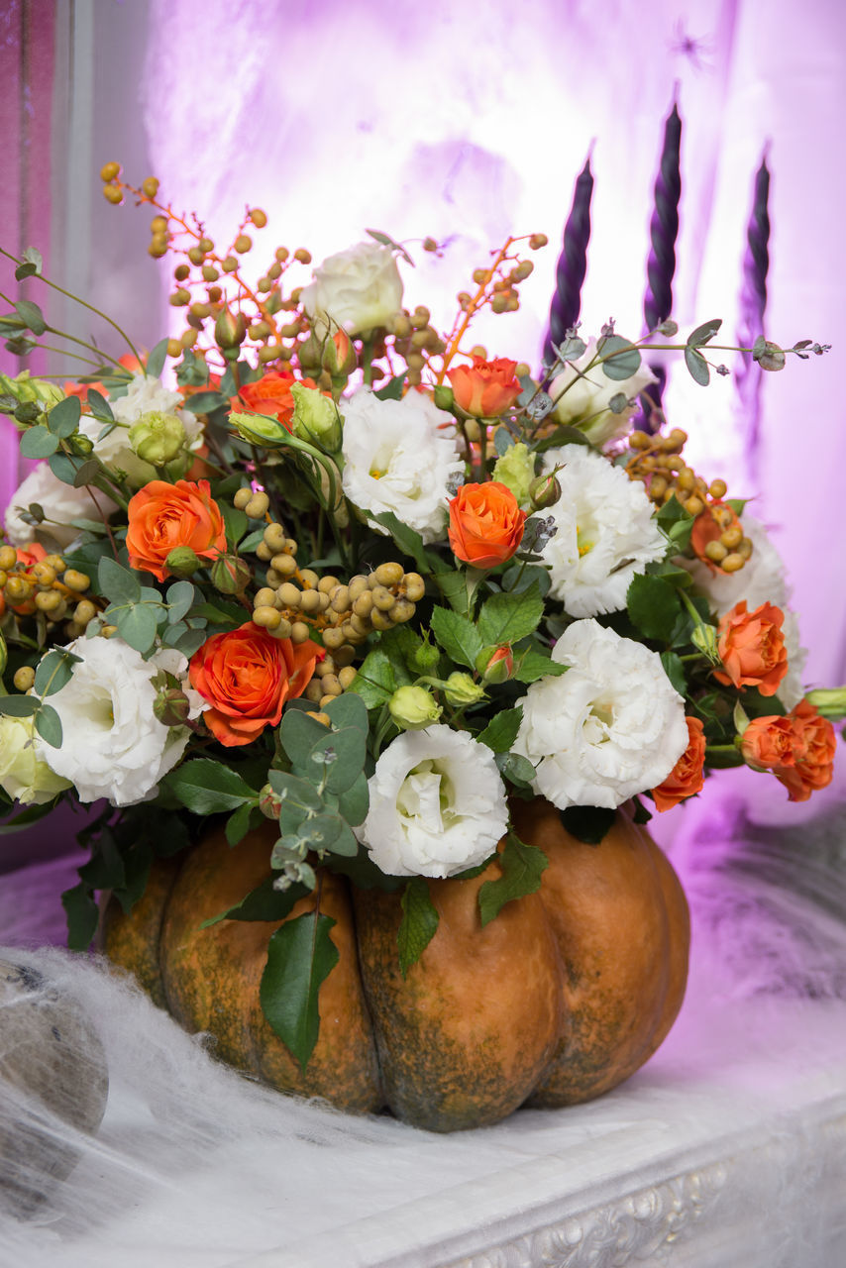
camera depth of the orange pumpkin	0.71 metres
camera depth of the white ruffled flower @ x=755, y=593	0.83 metres
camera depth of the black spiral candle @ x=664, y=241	1.00 metres
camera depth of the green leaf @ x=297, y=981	0.68 metres
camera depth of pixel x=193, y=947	0.74 metres
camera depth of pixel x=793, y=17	1.10 metres
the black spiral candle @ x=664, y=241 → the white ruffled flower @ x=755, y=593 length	0.28 metres
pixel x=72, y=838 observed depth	0.95 metres
